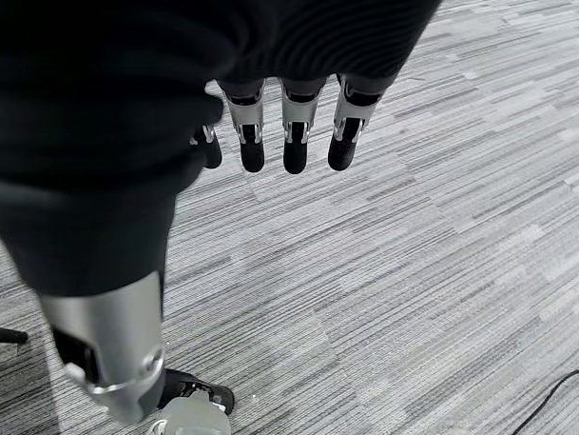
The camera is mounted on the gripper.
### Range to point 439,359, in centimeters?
65.3 cm.

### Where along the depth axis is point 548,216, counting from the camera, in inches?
34.1 in.

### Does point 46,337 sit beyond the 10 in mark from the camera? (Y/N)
Y.

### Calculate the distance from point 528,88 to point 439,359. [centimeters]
101.3 cm.

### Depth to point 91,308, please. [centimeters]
5.8 cm.

